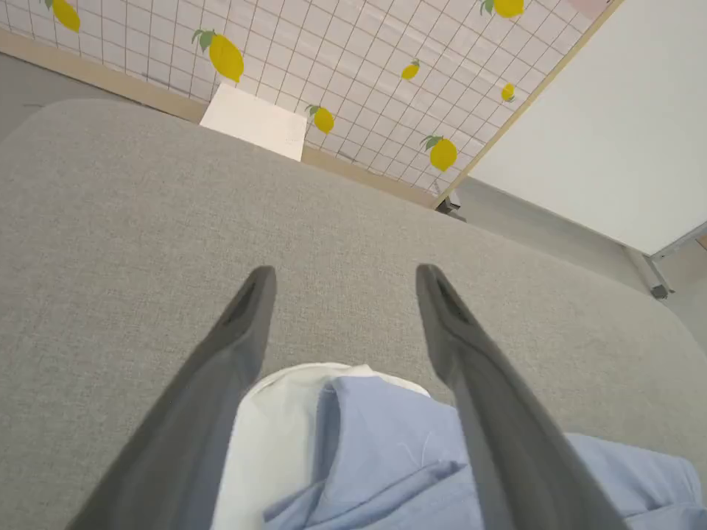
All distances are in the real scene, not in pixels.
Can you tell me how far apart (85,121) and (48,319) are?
0.215 meters

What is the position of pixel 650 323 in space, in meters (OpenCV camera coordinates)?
(0.485, 0.095, 0.608)

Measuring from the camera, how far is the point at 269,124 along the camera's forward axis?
77.6 cm

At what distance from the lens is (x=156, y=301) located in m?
0.252

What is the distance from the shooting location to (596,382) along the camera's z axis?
17.36 inches

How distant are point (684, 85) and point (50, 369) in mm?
1428

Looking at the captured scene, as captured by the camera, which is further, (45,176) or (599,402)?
(599,402)

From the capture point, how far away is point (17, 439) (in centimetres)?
18.1

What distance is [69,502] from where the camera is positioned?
178 mm

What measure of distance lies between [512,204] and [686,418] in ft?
3.227

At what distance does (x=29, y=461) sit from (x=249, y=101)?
0.781 metres

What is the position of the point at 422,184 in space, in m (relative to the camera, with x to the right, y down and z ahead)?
(0.191, -0.227, 1.018)

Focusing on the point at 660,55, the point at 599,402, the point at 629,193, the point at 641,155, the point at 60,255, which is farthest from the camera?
the point at 629,193

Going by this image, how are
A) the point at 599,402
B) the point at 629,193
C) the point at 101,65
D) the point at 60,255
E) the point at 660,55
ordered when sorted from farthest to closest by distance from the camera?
the point at 629,193 > the point at 660,55 > the point at 101,65 > the point at 599,402 > the point at 60,255

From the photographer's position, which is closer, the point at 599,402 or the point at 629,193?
the point at 599,402

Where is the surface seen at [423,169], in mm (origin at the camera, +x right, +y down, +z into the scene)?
(186, -258, 977)

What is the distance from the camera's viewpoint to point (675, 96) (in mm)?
995

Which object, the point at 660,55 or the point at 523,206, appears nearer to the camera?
the point at 660,55

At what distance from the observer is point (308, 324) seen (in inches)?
11.66

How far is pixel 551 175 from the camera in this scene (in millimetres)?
1211

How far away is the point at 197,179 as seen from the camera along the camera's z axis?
0.334m

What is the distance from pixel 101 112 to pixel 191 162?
11.5 centimetres

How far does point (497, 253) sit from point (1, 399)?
50.9 cm
